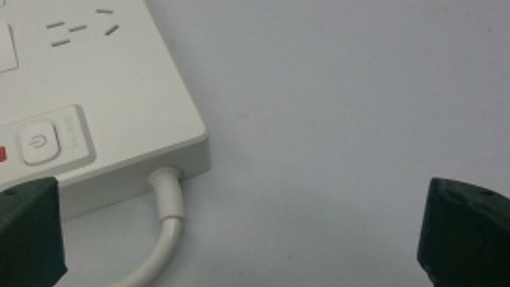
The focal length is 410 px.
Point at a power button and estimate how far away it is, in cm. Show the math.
Location: (40, 146)
Endpoints: (21, 148), (56, 136)
Apparent size = sqrt((56 - 21)**2 + (148 - 136)**2) = 37 px
Actual size ~ 1.3 cm
Depth = focal length * actual size / apparent size = 410 * 1.3 / 37 = 14.4 cm
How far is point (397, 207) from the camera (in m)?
0.164
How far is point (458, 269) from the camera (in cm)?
8.2
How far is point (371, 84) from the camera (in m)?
0.198
